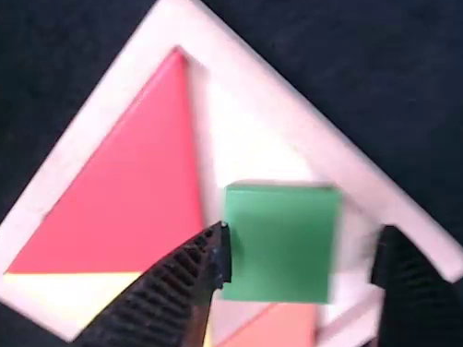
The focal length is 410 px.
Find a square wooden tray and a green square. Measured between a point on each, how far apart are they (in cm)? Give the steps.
Square wooden tray: at (250, 68), depth ≈ 11.3 cm
Green square: at (280, 241), depth ≈ 12.9 cm
Offset in the image plane ≈ 5.0 cm
Depth offset = 12.9 - 11.3 = 1.6 cm
Total distance = √(offset in the image plane² + depth offset²) = √(5.0² + 1.6²) = 5.2 cm
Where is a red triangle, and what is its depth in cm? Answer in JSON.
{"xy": [122, 177], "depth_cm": 12.8}
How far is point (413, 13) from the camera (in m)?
0.114
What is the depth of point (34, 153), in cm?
13.1
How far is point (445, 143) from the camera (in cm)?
12.7
